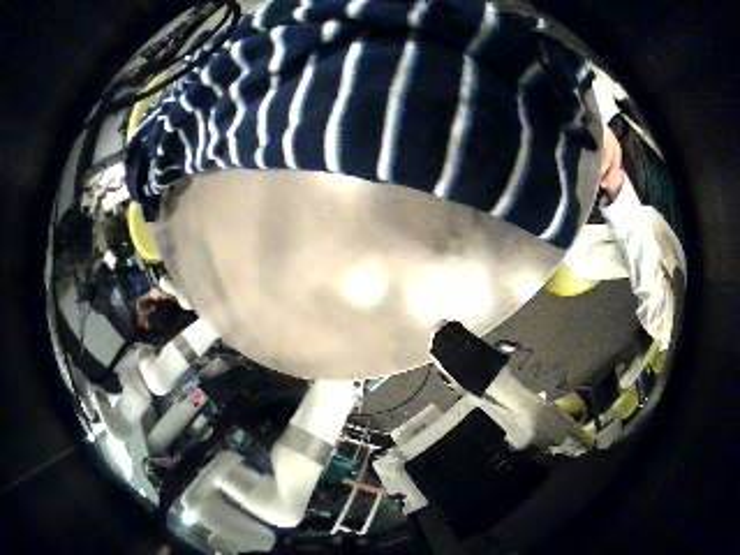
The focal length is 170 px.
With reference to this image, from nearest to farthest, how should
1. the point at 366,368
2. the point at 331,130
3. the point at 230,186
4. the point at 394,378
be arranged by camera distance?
the point at 331,130, the point at 230,186, the point at 366,368, the point at 394,378

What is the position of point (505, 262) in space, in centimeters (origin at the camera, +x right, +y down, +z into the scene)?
(8.2, -0.6, 8.4)

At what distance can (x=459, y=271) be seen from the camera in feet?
0.317

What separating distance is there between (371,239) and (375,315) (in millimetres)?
60

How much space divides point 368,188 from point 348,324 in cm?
10.8

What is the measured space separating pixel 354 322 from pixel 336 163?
11.6 cm

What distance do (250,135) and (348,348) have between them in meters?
0.190

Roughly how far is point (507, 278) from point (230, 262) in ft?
0.837

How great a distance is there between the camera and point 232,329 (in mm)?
259

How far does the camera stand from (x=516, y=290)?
8.8 centimetres

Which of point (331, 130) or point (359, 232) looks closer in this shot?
point (331, 130)

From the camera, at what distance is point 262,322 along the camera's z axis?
0.199 m

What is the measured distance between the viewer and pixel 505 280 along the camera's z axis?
0.290 ft

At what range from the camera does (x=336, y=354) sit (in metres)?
0.174

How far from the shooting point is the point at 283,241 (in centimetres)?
12.9

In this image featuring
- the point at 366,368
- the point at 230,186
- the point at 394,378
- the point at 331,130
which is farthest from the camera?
the point at 394,378

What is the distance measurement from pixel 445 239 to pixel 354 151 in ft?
0.216

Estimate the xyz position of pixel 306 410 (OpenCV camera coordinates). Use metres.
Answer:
(-0.107, 0.256, 0.262)

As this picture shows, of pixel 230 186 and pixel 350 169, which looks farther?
pixel 230 186

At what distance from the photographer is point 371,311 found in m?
0.131

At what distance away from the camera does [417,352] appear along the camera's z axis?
0.137 metres

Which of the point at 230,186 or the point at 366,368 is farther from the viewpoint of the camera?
the point at 366,368

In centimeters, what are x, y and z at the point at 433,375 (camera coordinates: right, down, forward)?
(56.8, 84.0, 124.2)
